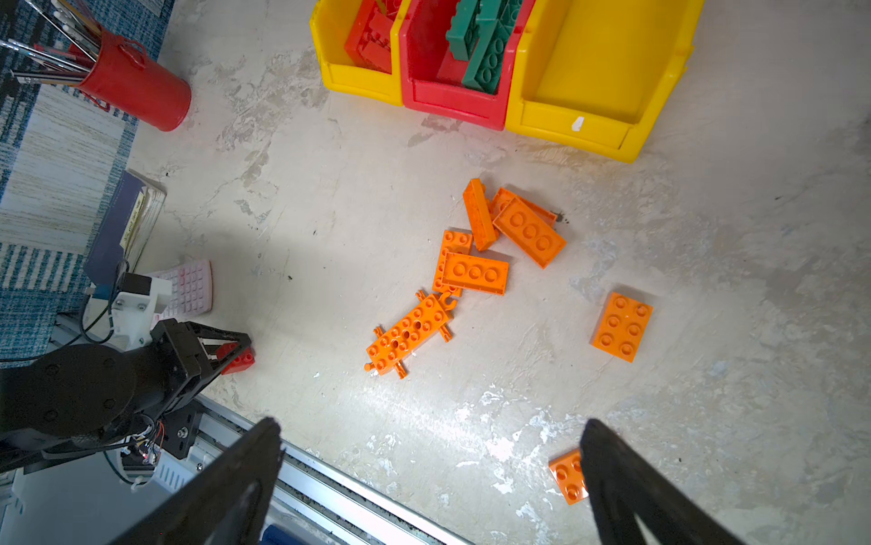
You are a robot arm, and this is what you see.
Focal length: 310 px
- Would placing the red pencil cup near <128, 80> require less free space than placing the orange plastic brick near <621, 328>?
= no
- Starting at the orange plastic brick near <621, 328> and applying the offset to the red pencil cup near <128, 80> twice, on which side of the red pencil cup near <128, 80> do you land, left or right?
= left
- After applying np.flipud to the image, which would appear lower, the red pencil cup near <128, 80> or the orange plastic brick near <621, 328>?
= the red pencil cup
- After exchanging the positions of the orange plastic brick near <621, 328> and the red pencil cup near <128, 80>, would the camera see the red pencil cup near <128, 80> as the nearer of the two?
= yes
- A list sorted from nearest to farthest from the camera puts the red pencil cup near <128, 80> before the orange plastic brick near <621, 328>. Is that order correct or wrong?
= wrong
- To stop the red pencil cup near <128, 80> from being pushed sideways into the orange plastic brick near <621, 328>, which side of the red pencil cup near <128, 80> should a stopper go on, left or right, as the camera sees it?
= right
